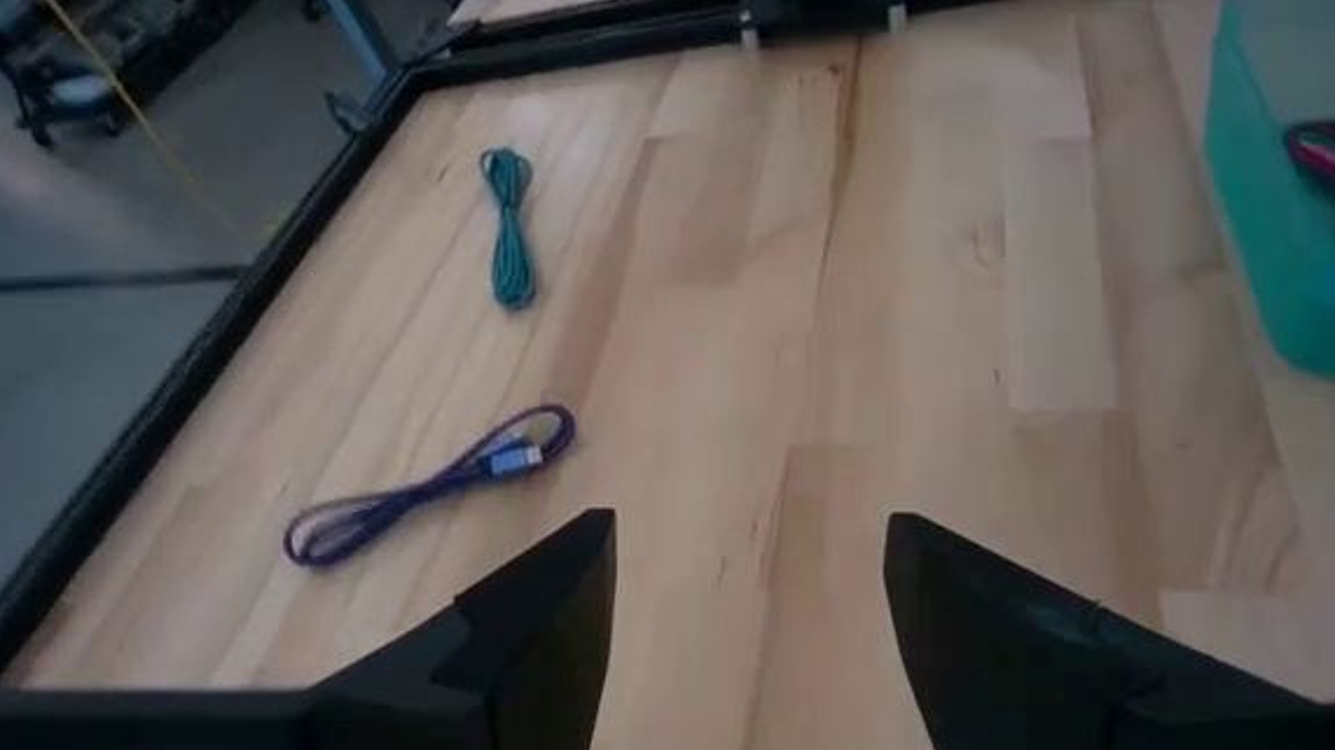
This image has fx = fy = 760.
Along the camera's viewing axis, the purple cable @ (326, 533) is 14.7 inches out.
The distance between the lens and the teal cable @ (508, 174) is 20.7 inches.
